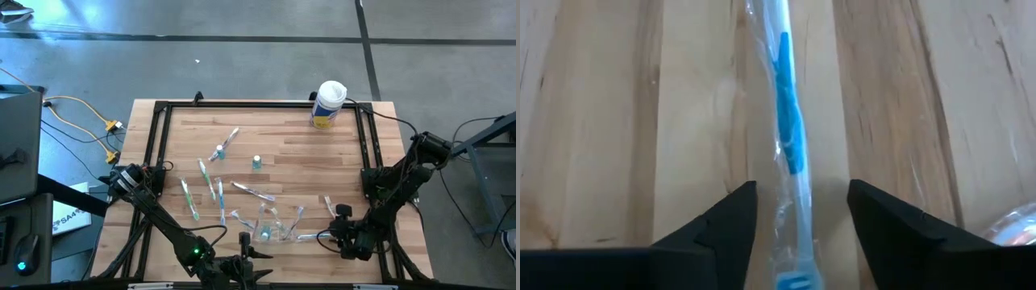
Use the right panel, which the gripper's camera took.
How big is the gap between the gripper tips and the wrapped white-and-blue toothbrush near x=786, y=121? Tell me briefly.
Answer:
The wrapped white-and-blue toothbrush near x=786, y=121 is located 0.030 m from the end effector's fingertips.
